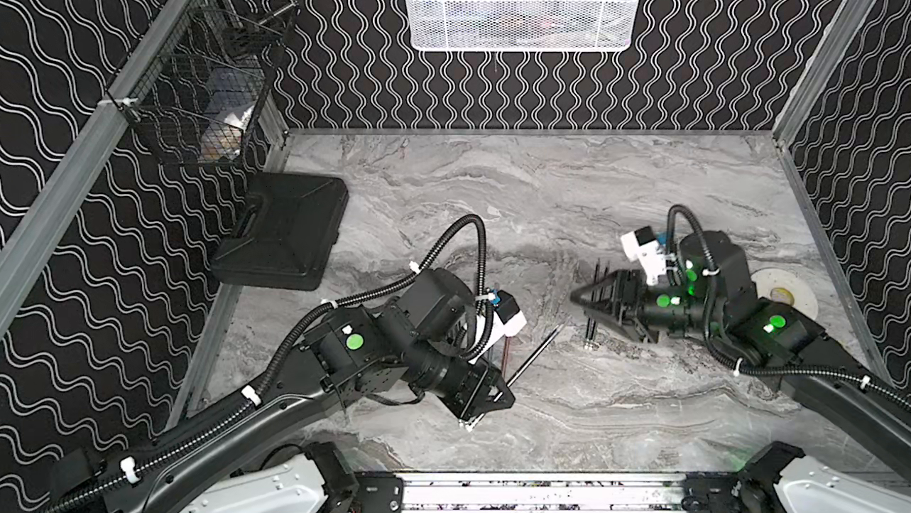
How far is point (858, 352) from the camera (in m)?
0.906
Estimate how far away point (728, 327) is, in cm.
58.9
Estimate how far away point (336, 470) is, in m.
0.669
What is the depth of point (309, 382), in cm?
47.6
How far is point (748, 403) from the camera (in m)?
0.851
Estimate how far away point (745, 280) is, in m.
0.588
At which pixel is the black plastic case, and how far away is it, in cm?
(291, 221), 100.5 cm
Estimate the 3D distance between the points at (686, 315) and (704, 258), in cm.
10.8
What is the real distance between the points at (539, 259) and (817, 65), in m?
0.699
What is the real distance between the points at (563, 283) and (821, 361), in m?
0.510
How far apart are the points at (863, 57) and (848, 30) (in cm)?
6.5
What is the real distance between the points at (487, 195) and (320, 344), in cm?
65.1
